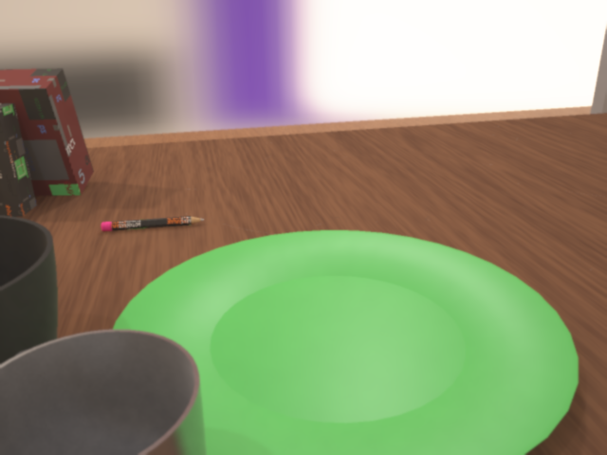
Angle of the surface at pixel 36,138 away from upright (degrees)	16
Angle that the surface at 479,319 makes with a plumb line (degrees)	73
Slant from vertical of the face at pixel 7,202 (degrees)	0
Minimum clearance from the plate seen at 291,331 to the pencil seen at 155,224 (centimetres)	8.7
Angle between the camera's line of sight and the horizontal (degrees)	23
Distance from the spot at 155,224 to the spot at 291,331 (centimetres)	21.1
